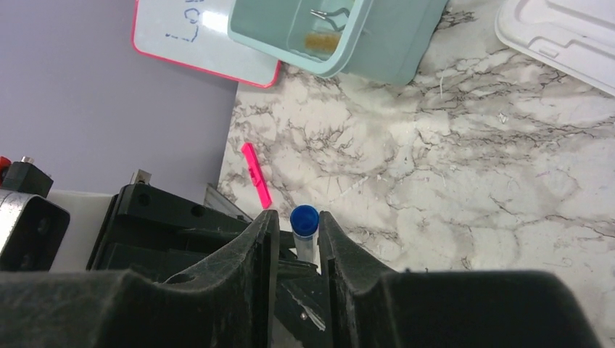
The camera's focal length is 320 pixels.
To reach the teal bin located at [385, 35] in this image, which way should the blue cap located at [304, 215] go vertically? Return JSON. -> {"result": "up"}
which way from the gripper is the teal bin located at [385, 35] in the image, left or right? Return JSON. -> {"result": "right"}
would the blue cap located at [304, 215] travel farther from the camera or closer to it on its way to the teal bin located at [385, 35]? Return JSON. -> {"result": "farther"}
